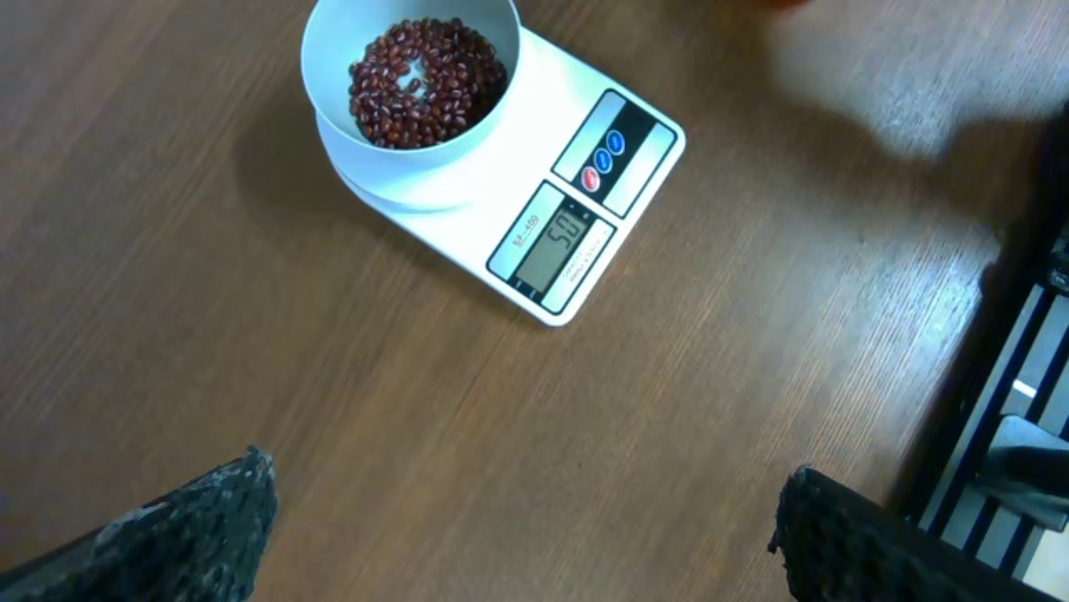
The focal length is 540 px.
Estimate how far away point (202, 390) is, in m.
0.353
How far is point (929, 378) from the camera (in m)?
0.332
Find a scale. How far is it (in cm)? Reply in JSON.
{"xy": [540, 199], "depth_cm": 33.9}
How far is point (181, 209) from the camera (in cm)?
37.4
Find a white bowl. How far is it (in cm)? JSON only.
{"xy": [324, 56], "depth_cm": 30.6}
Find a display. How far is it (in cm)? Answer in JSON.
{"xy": [565, 228], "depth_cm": 33.8}
